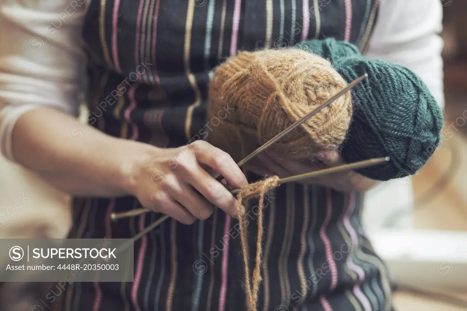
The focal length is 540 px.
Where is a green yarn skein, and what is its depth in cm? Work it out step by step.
Position in the image: (385, 112)
Edges: (331, 38), (420, 167)
Apparent span = √((420 − 331)² + (167 − 38)²) = 157 px
Physical span ≈ 15.0 cm
Depth = focal length × physical span ÷ apparent span = 540 × 15.0 ÷ 157 = 51.6 cm
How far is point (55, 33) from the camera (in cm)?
64.0
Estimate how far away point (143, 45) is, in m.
0.635
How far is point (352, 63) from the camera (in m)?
0.522
